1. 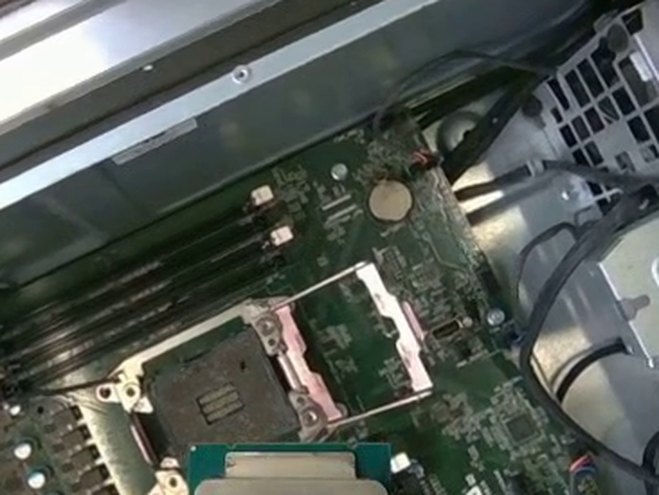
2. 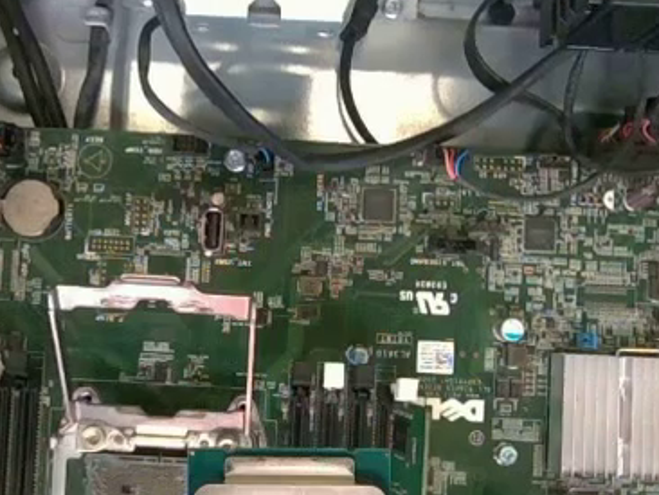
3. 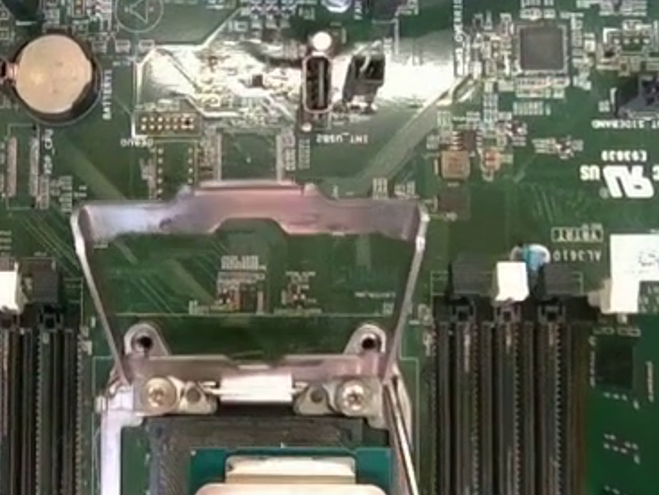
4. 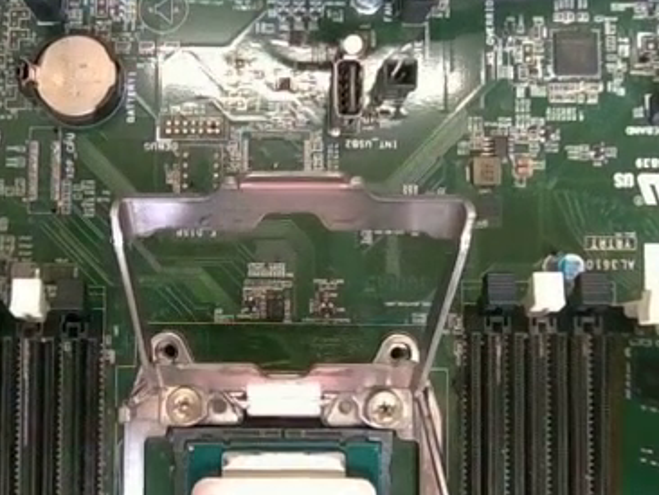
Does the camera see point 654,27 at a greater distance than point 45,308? Yes.
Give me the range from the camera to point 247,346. Approximately 171 mm.
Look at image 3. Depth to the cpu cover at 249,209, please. Approximately 177 mm.
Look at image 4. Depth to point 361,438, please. Approximately 165 mm.
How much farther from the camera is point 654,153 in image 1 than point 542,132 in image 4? 123 mm.
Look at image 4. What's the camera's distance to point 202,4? Approximately 178 mm.
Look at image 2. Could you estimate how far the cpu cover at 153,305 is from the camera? Approximately 246 mm.
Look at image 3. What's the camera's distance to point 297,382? Approximately 170 mm.
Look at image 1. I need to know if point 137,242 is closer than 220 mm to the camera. No.
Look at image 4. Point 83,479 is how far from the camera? Approximately 163 mm.
